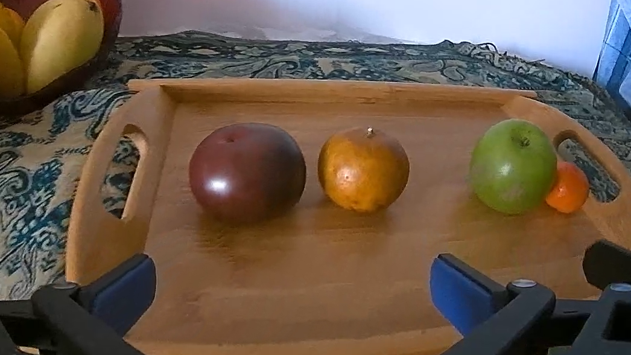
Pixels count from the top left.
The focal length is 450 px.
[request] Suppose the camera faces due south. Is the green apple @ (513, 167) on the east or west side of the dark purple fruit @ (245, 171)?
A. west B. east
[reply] A.
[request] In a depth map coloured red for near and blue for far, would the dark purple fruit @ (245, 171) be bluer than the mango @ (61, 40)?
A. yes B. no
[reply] B.
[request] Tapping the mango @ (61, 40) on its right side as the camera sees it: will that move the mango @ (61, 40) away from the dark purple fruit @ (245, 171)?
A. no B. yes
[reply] B.
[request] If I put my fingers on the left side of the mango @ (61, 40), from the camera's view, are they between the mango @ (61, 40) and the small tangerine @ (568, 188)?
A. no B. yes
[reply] A.
